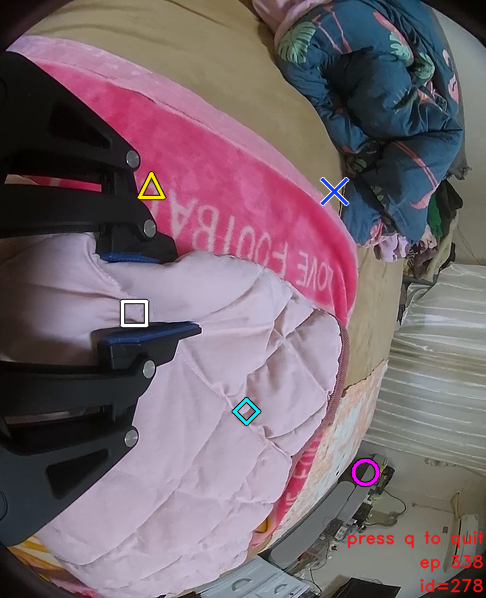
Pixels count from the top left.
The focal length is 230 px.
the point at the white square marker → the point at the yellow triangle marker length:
13.4 centimetres
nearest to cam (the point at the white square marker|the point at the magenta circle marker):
the point at the white square marker
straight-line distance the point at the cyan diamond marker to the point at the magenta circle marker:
261.8 centimetres
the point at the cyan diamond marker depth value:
15.2 centimetres
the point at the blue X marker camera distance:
42.6 centimetres
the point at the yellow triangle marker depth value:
16.7 centimetres
